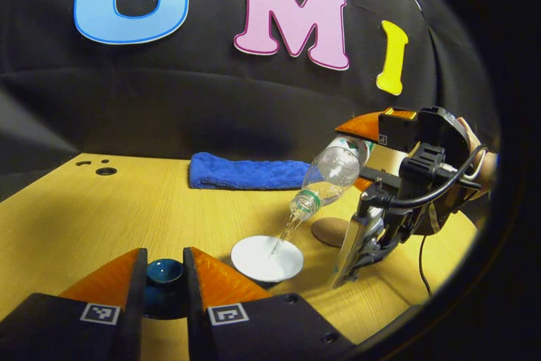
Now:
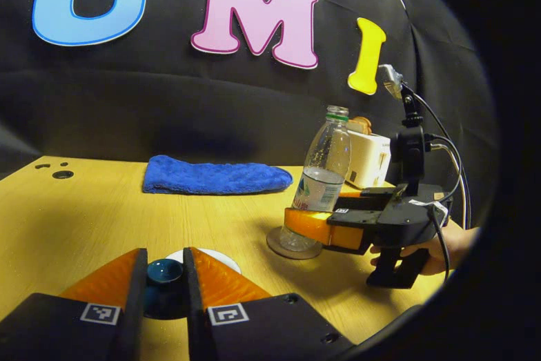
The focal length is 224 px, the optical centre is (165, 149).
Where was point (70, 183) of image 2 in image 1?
[114, 180]
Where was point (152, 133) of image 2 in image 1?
[195, 131]
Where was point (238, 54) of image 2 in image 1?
[277, 56]
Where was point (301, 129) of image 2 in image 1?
[334, 128]
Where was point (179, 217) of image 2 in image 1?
[227, 211]
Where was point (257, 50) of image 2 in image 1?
[294, 51]
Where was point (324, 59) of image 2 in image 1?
[354, 60]
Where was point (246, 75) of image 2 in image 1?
[284, 75]
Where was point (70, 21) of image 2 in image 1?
[115, 19]
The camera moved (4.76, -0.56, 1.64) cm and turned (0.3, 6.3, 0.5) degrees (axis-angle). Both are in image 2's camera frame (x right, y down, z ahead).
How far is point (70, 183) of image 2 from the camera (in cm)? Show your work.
Match in image 1: (114, 180)
Lens distortion: too large to triangulate
Depth ≈ 48.9 cm
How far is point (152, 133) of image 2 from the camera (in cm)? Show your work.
Match in image 1: (195, 131)
Lens distortion: small
With the camera's turn undone = (195, 131) rotated by (-0.3, -6.3, -0.5) degrees = (170, 132)
Parallax in x = 170 - 152 = 18 px
Pixels from centre = 170 - 165 = 5 px
Depth = (focal length × move right - pixels from centre × move ahead) / parallax = (224 × 4.76 - 5 × 1.64) / 18 = (1066.24 - 8.2) / 18 = 1058.04 / 18 = 58.8 cm
